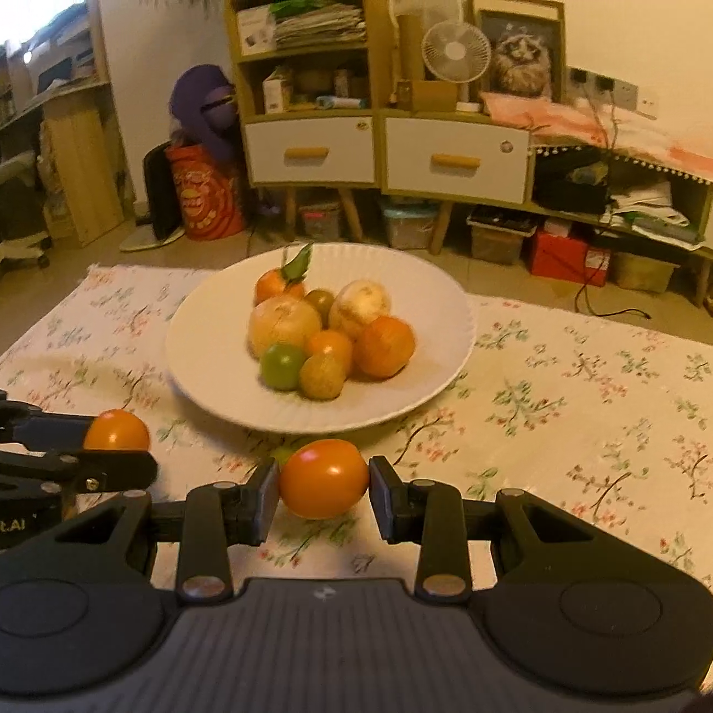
Width across the orange fruit at (385, 343), please. Report lengths in cm. Format: JSON -> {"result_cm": 3.3}
Camera-to-orange fruit at (385, 343) range, in cm? Format: JSON -> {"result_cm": 23.3}
i need the depth for the white plate
Report lengths in cm. Format: JSON -> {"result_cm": 26.3}
